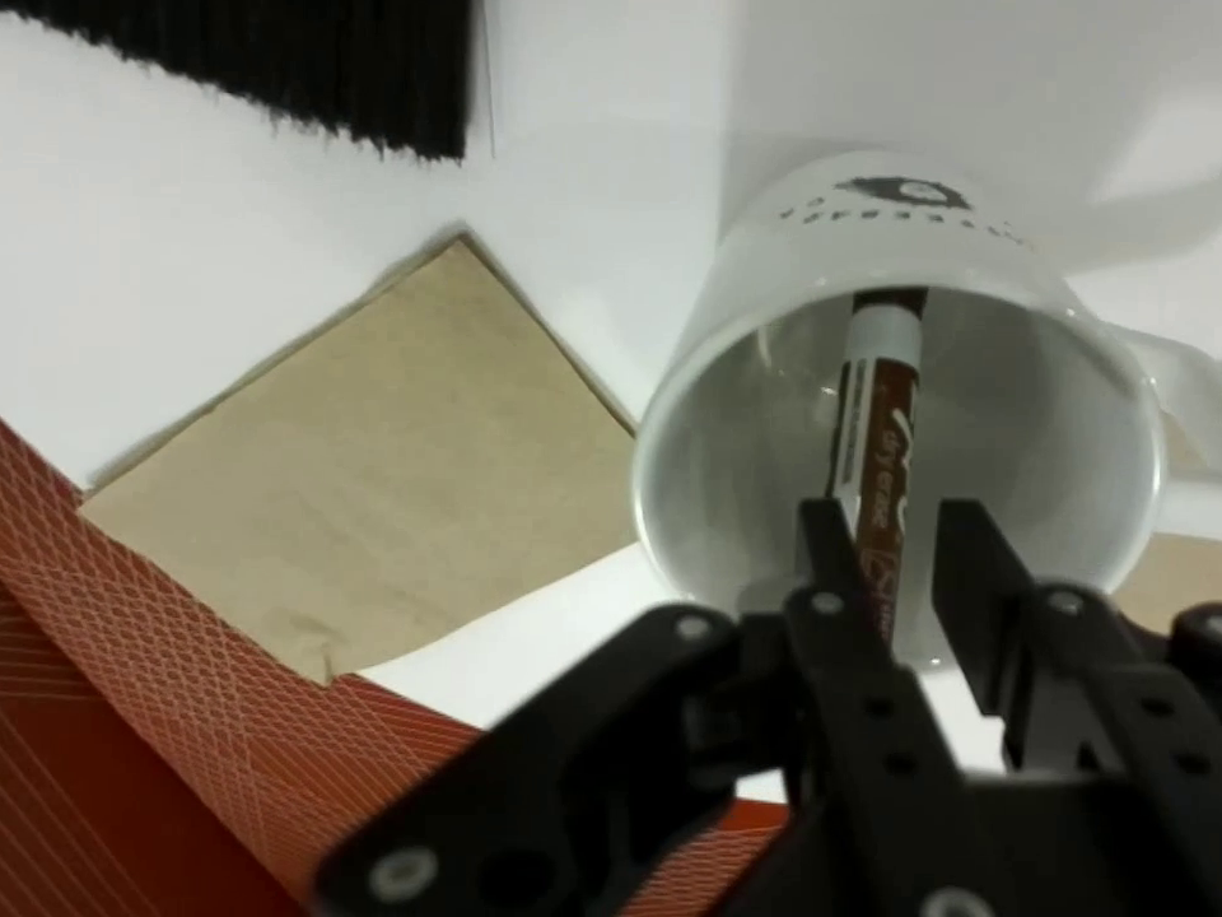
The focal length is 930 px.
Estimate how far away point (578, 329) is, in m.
0.252
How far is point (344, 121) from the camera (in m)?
0.206
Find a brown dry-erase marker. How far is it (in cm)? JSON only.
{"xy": [885, 440], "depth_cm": 19.1}
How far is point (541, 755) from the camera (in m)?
0.096
